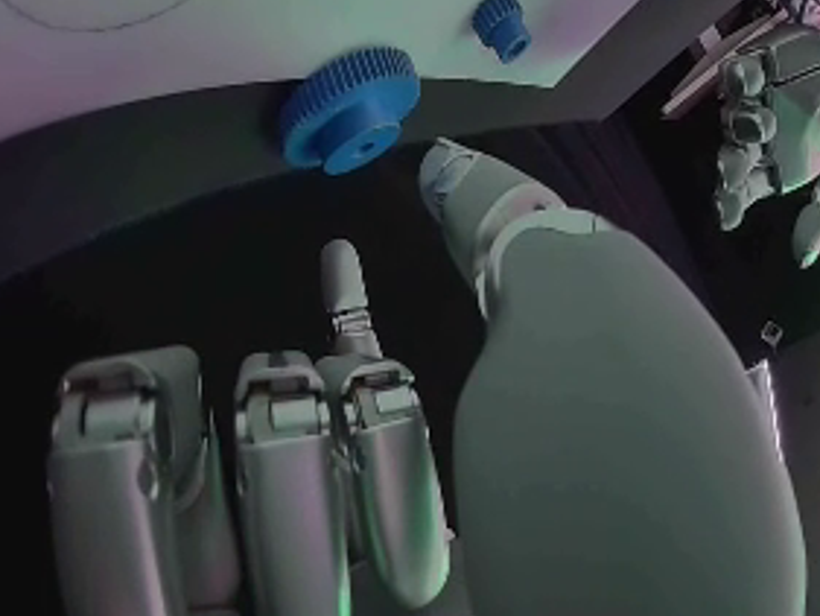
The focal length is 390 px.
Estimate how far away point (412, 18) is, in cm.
13.4
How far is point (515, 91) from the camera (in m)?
0.277
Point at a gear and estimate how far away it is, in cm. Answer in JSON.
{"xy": [348, 106], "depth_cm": 13.8}
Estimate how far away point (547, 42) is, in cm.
22.3
